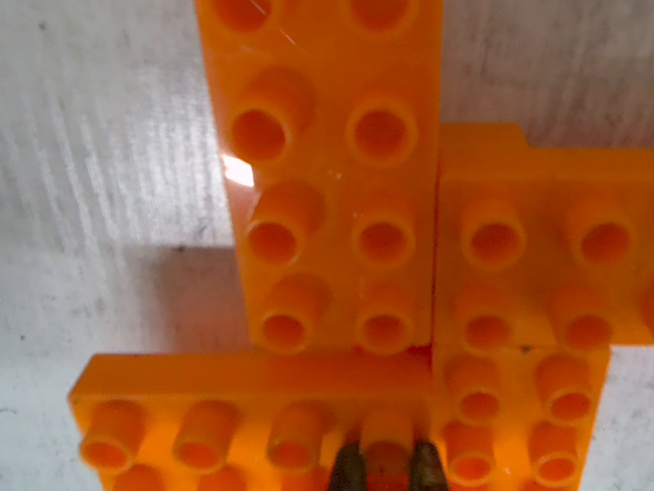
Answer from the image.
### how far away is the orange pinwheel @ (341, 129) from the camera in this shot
around 3 in

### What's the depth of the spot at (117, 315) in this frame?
around 5 in

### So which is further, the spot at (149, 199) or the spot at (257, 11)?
the spot at (149, 199)

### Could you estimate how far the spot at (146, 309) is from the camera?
around 5 in

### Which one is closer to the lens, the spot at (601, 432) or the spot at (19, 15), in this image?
the spot at (19, 15)

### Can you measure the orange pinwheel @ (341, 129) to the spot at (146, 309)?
around 3 in

